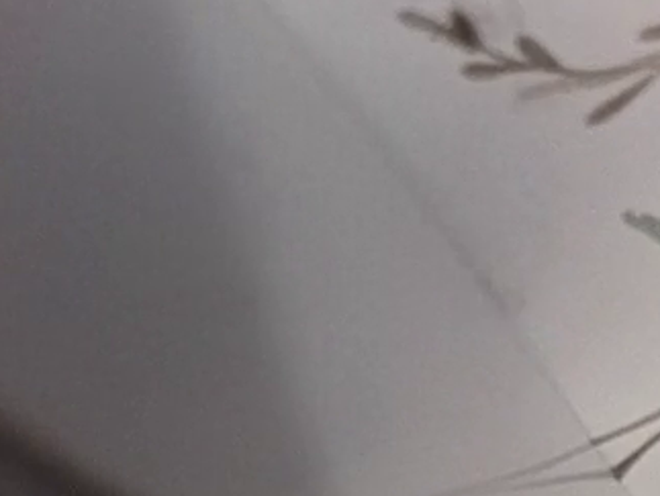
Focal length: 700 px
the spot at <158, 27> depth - 4.6 cm
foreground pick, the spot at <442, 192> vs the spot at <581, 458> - The spot at <442, 192>
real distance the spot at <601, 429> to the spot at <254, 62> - 6.1 cm
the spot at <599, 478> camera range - 8.7 cm
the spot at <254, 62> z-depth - 4.8 cm
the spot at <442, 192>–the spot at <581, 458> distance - 4.7 cm
